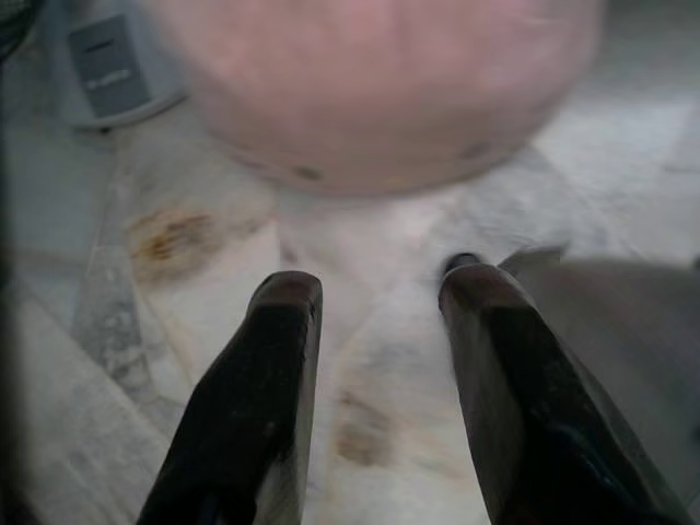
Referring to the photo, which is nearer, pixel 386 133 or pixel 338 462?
pixel 386 133

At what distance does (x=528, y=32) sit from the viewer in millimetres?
366

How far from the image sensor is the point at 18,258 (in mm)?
774

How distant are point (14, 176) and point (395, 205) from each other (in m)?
0.709

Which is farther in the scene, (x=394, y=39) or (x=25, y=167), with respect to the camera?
(x=25, y=167)

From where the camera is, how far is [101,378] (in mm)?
724

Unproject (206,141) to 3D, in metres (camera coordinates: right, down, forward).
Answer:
(-0.228, -0.184, 0.692)

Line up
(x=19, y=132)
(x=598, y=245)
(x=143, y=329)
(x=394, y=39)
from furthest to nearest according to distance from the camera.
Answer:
(x=19, y=132)
(x=143, y=329)
(x=598, y=245)
(x=394, y=39)

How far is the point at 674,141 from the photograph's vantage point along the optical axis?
567 mm

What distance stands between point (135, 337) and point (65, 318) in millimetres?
143

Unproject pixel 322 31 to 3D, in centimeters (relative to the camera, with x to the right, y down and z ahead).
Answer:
(-2.4, -18.8, 36.5)

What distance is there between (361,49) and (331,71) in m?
0.033

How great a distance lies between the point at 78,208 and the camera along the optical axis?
2.493 ft

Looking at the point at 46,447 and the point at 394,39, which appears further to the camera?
the point at 46,447

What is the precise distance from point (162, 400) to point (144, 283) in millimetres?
189

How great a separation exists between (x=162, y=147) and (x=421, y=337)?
1.673 ft

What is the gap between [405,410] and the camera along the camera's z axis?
2.065ft

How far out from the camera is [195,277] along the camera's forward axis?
68.9cm

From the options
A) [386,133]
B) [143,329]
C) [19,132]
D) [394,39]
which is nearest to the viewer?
[394,39]

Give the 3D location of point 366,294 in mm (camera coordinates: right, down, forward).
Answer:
(22, 51, 639)

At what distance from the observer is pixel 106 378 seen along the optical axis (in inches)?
28.39

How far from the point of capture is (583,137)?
0.583 metres

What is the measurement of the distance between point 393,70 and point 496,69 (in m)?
0.092
